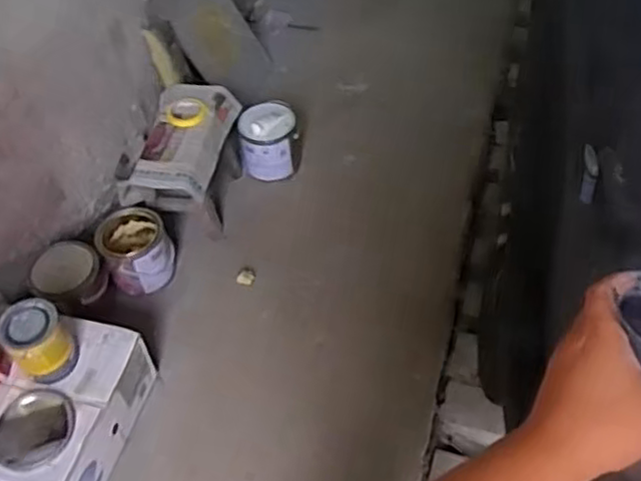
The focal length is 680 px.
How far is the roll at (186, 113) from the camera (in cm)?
167.9
